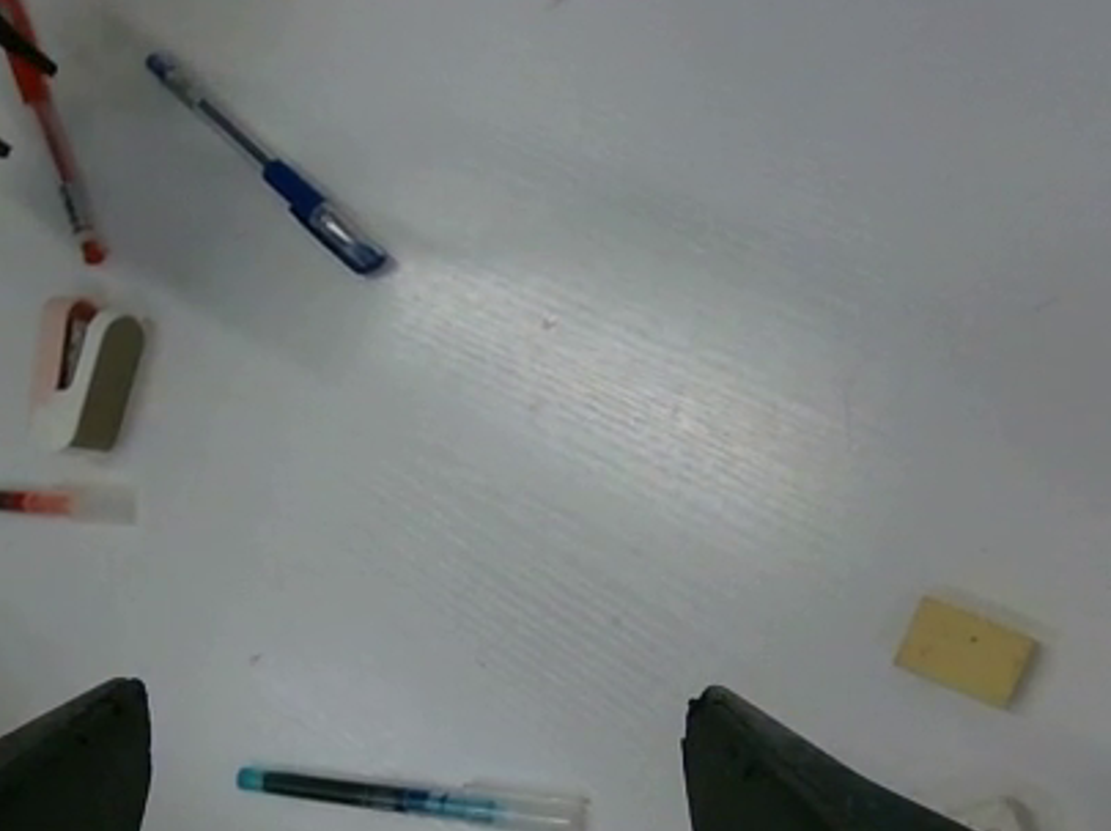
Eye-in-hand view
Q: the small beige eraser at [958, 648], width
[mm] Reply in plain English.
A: Looks like 21 millimeters.
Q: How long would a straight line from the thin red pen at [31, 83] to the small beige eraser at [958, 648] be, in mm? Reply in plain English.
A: Approximately 447 millimeters.
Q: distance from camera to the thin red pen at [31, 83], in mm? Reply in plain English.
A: That's 480 millimeters.
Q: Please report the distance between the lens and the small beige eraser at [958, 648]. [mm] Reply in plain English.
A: Roughly 310 millimeters.
